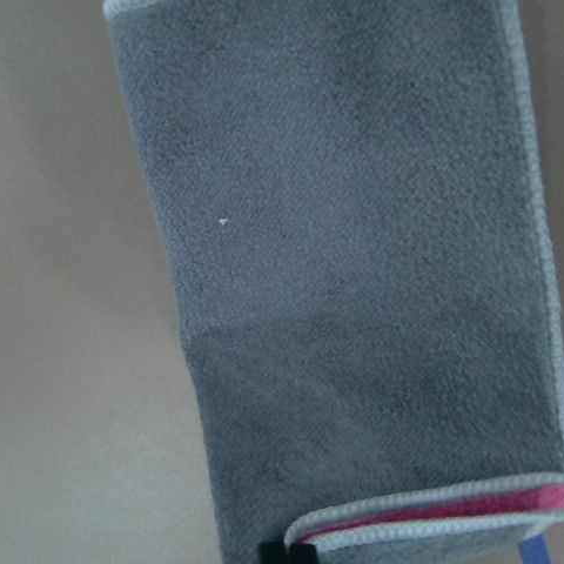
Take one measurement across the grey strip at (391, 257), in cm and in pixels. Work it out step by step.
True size ≈ 13.2 cm
Opposite edges: (177, 302), (547, 225)
Size in the image = √((547 - 177)² + (302 - 225)²) = 378 px
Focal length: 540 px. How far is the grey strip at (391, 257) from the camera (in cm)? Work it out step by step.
Distance from the camera = focal length × true size / size in the image = 540 × 13.2 / 378 = 18.9 cm
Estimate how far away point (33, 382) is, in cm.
27.4
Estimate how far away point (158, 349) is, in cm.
23.8
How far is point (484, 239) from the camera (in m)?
0.176
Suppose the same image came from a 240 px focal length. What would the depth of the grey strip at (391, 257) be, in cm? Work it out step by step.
Distance from the camera = focal length × true size / size in the image = 240 × 13.2 / 378 = 8.4 cm
